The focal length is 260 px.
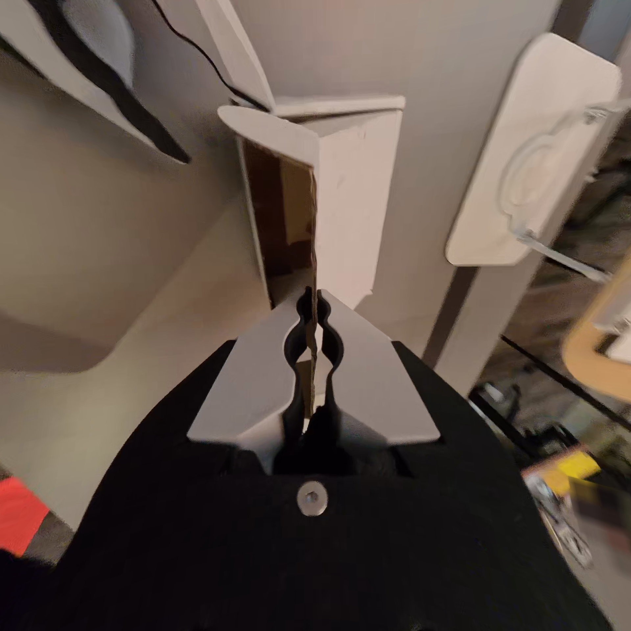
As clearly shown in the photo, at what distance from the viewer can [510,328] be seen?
2062 mm

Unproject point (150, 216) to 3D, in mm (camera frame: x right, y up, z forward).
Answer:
(-135, 81, 217)

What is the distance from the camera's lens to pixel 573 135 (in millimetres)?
315

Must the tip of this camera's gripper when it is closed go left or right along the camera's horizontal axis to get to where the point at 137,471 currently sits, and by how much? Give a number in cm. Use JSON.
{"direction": "left", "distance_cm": 3.9}

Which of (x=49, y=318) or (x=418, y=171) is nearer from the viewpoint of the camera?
(x=49, y=318)

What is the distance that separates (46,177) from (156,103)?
0.092 m

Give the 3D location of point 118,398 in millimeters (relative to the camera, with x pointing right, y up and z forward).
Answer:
(-222, -94, 299)

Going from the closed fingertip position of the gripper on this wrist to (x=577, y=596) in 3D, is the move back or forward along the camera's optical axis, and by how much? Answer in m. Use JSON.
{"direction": "back", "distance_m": 0.111}

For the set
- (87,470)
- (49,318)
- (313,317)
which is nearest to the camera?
(313,317)

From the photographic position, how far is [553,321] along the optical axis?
225.5 cm

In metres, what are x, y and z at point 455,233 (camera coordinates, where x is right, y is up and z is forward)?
(0.178, 0.104, 0.336)

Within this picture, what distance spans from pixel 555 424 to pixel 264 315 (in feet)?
10.951

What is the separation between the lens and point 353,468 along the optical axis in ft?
0.458

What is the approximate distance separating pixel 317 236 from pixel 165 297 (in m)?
0.184

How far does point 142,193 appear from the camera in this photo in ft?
0.678

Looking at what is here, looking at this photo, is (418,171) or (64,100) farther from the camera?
(418,171)

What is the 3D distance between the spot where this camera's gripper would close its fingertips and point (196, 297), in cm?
16.7

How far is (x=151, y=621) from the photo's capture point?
0.037 metres

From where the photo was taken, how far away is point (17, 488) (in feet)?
3.836

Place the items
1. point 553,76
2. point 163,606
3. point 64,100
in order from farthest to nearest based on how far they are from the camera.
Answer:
point 553,76 → point 64,100 → point 163,606

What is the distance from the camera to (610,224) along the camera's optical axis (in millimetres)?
1775

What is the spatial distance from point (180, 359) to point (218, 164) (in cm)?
20.6

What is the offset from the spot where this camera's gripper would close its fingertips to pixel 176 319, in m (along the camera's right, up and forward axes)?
(-0.144, -0.019, 0.120)

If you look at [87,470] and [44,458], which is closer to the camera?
[44,458]

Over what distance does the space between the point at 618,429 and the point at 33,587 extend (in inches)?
285.98

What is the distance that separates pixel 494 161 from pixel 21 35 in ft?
1.249

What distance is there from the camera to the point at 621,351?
234 millimetres
